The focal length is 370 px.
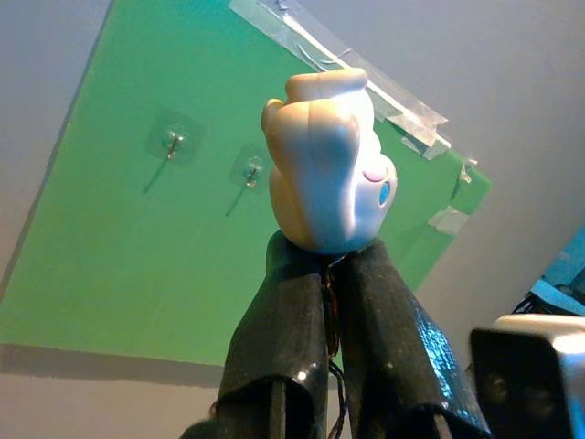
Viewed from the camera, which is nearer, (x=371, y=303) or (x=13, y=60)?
(x=371, y=303)

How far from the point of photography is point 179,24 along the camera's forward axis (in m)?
0.323

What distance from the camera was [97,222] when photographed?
386 mm

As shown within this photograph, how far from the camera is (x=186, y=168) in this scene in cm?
39.4

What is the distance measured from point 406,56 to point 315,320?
1.523 ft

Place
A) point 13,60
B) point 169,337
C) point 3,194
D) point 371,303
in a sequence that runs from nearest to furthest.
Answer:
point 371,303
point 13,60
point 3,194
point 169,337

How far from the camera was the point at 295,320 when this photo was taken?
0.208 feet

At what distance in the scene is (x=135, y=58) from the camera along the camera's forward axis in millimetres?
323

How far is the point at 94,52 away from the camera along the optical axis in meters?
0.310

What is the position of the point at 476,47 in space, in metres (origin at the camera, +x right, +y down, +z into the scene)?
(0.238, -0.231, 0.486)

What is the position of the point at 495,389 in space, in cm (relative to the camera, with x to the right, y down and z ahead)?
(6.9, 5.7, 12.8)

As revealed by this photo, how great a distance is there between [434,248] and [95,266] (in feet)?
1.657

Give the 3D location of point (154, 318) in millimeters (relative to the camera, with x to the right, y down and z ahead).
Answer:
(-182, 125, 479)

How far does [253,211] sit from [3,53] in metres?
0.274

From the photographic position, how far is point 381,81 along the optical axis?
1.481 ft

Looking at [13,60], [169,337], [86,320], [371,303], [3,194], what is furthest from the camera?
[169,337]

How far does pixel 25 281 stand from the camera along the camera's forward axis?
38.8 cm

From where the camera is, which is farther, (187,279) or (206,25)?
(187,279)

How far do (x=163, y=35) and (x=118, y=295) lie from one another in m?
0.293

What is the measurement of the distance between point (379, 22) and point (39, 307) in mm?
497

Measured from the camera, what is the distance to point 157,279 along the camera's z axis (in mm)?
451

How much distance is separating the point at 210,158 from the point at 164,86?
0.283 ft

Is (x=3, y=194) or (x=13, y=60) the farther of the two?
(x=3, y=194)
